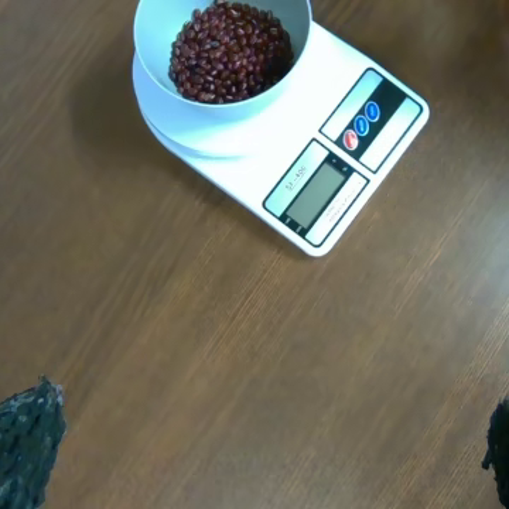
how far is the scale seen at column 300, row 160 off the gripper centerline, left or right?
right: 13 mm
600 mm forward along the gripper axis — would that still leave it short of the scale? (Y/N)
N
